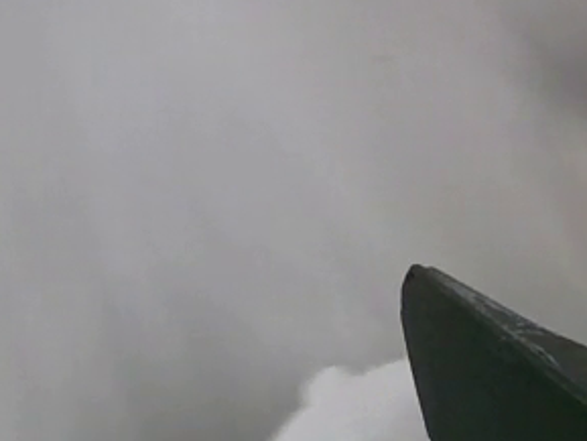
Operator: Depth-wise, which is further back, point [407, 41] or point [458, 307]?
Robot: Point [407, 41] is further.
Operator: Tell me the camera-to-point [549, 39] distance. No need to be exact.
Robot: 52 cm from the camera.
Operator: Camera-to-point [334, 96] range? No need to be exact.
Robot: That's 52 cm.
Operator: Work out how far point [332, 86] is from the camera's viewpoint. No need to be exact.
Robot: Maybe 52 cm.
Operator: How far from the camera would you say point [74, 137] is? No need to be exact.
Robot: The depth is 52 cm.
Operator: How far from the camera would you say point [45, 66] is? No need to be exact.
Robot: Depth: 54 cm.
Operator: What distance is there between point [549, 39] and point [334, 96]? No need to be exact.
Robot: My estimate is 14 cm.
